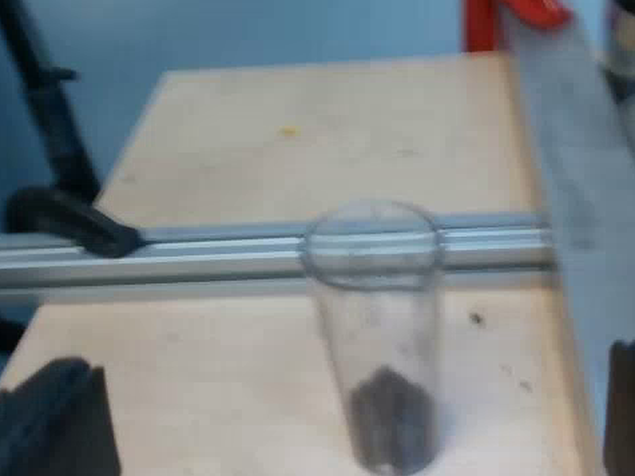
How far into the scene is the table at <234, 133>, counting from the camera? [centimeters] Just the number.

58.0

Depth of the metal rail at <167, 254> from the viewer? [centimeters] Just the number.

43.5

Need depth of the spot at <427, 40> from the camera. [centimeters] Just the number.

113.5

